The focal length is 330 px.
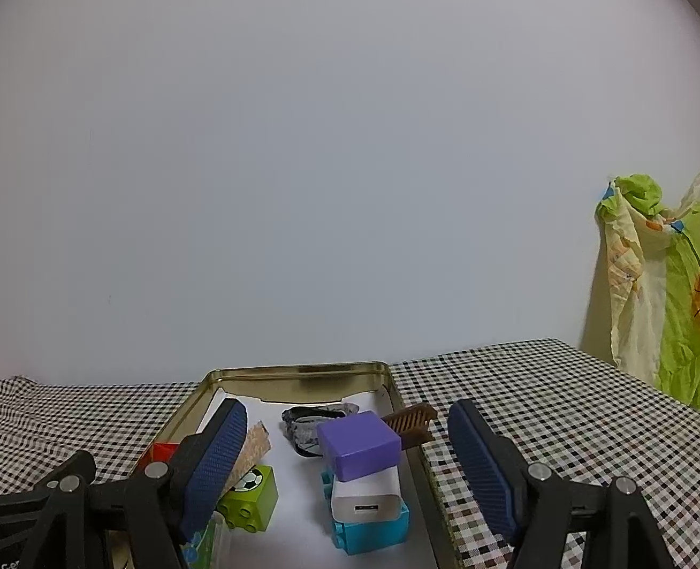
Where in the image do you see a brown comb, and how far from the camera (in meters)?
[409,420], 0.198 meters

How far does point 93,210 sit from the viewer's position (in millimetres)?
359

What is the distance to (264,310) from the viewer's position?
42.5 cm

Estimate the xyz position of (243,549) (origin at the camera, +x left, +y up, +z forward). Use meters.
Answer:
(0.068, -0.166, 0.150)

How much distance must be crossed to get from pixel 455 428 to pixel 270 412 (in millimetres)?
266

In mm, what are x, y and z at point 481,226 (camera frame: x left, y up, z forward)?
(-193, 88, 454)

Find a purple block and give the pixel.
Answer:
[358, 444]

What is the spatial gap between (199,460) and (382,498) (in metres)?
0.111

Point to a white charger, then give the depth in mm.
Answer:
(366, 498), 143 mm

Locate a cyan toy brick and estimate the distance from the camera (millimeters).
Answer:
[374,532], 147 millimeters

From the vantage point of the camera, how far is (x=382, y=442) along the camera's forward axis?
16.1 centimetres

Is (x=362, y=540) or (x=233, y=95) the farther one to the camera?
(x=233, y=95)

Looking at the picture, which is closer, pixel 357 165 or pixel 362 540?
pixel 362 540

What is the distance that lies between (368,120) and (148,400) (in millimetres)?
468

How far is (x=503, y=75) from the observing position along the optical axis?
16.24 inches

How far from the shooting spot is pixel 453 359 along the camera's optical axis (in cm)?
45.5

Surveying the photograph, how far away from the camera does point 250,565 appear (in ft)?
0.449

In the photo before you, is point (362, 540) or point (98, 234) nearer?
point (362, 540)

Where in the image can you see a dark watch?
[311,423]

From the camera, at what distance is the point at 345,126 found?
400 millimetres

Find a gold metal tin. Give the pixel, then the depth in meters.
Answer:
[299, 371], 0.350 meters

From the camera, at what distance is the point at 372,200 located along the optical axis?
16.67 inches

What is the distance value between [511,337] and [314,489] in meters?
0.419
